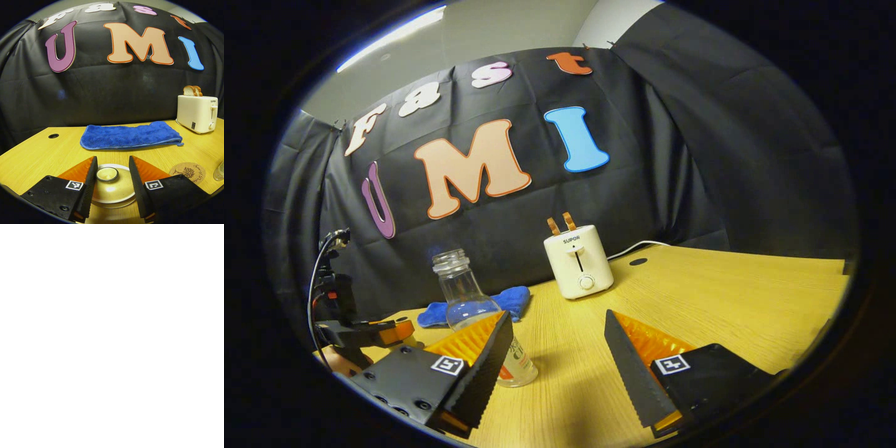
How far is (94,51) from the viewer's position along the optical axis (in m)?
0.38

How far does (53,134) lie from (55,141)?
0.10 metres

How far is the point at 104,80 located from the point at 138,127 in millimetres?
274

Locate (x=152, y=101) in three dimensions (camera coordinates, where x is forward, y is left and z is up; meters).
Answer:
(0.453, -0.199, 0.060)

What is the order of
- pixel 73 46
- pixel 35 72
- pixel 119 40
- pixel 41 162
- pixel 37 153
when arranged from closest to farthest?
pixel 41 162 < pixel 37 153 < pixel 73 46 < pixel 119 40 < pixel 35 72

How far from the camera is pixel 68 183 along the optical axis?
6.3cm

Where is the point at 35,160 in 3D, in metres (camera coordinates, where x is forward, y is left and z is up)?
(0.198, 0.231, -0.163)

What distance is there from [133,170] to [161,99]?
1.423 feet

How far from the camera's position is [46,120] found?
506 millimetres

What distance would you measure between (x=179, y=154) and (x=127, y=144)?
157mm

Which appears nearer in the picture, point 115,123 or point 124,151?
point 124,151

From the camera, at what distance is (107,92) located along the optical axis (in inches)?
17.85

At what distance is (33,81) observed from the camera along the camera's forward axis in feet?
1.41

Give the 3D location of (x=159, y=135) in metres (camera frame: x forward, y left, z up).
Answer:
(0.272, -0.145, -0.083)

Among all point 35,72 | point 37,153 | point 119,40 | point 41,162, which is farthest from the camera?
point 35,72

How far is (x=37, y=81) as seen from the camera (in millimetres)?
436

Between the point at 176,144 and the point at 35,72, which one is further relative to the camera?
the point at 35,72

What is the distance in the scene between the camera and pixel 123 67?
40.7cm

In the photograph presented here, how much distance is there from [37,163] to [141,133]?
1.112 feet

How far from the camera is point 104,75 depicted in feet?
1.39

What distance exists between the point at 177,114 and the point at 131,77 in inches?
12.31

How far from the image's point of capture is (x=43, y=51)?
37.8cm

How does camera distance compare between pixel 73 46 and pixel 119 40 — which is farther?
pixel 119 40
